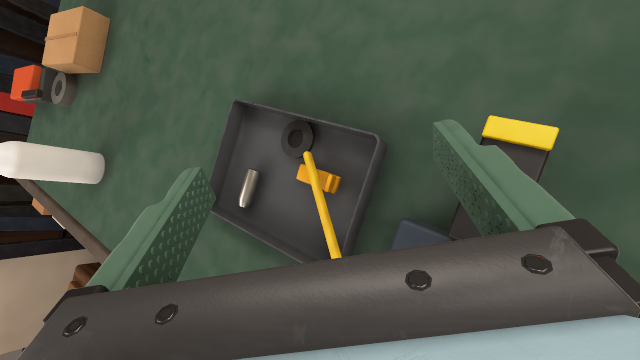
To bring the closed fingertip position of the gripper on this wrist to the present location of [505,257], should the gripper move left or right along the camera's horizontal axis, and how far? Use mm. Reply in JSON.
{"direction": "right", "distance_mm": 36}

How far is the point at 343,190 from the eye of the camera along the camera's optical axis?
383mm

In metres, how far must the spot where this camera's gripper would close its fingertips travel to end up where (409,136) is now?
0.227

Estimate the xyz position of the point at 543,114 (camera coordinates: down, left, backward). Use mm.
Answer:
(-61, -207, -289)

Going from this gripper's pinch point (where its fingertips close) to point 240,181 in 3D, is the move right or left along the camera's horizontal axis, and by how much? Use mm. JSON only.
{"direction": "left", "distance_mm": 119}

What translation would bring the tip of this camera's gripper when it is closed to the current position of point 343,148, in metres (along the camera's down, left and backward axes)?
(-0.031, -0.031, -0.236)

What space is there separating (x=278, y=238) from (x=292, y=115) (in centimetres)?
16.6

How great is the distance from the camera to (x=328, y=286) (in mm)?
61

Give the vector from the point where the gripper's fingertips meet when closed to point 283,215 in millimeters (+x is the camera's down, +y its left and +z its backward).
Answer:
(57, 48, -274)

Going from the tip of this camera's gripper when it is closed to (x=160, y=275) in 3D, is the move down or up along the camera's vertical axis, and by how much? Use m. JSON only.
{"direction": "down", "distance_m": 0.042}

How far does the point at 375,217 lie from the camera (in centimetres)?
36.2

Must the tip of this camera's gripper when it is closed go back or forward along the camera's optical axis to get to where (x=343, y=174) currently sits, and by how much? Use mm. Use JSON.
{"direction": "forward", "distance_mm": 233}

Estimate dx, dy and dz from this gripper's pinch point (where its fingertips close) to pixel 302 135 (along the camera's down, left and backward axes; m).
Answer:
(-0.052, 0.022, -0.269)

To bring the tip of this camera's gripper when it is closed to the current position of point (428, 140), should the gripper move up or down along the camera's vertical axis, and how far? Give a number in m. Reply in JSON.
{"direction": "up", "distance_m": 0.035}

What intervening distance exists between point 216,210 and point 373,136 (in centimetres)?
26.2

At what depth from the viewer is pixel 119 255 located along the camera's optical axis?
4.10 inches

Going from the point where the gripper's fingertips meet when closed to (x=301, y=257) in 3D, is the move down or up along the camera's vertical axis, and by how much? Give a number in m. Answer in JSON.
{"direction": "down", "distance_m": 0.103}

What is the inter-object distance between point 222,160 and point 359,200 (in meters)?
0.237

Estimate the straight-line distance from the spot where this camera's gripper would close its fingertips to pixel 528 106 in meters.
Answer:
0.253

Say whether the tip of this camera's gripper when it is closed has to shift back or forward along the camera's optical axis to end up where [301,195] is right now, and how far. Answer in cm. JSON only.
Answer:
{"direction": "forward", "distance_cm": 26.2}
